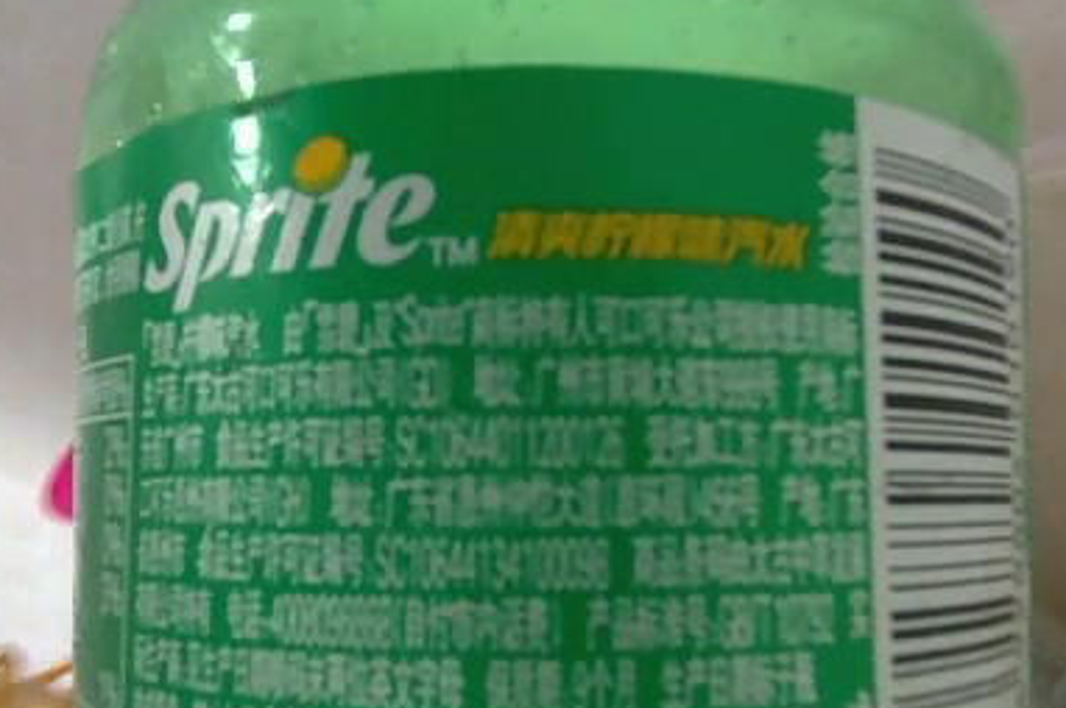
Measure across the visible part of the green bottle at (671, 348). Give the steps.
True size ≈ 6.3 cm
Opposite edges: (82, 348), (1019, 348)
Apparent size = 1019 − 82 = 937 px
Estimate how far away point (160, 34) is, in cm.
7.0
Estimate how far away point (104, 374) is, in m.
0.071
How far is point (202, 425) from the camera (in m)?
0.063
